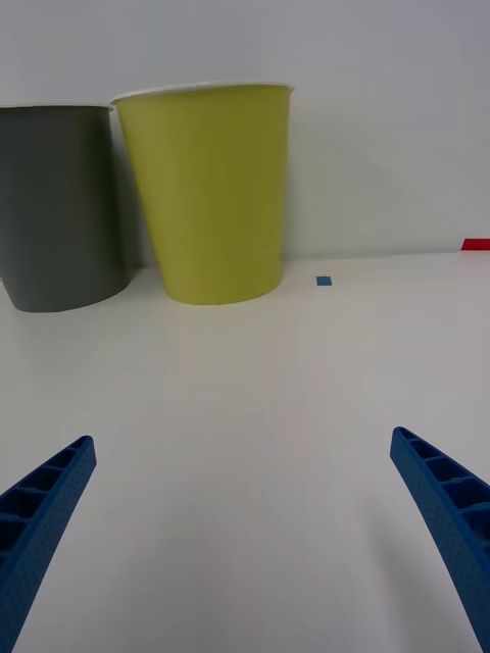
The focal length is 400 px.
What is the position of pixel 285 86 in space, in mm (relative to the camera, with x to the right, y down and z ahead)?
(43, -247, 405)

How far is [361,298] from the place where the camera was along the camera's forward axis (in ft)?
1.545

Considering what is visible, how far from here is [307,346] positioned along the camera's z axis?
37.5 centimetres

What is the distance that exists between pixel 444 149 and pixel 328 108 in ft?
0.569

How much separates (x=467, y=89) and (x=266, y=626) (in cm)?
62.9

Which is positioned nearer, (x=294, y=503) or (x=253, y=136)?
(x=294, y=503)

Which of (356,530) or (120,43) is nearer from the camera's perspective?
(356,530)

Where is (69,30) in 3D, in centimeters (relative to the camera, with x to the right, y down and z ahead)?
(-22.1, -37.8, 50.4)

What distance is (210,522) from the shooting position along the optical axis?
210 mm

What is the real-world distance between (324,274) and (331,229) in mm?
97

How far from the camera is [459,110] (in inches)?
20.86

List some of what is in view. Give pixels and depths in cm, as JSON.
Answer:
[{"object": "gray bin", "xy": [56, 205], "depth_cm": 45.0}]

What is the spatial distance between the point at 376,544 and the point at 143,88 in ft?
1.893

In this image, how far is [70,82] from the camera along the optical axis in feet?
1.736

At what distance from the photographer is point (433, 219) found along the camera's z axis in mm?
598

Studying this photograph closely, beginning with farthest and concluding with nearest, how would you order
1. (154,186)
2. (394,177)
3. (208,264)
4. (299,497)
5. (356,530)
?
1. (394,177)
2. (208,264)
3. (154,186)
4. (299,497)
5. (356,530)

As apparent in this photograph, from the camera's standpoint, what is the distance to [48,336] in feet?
1.441

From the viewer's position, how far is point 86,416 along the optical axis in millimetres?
301
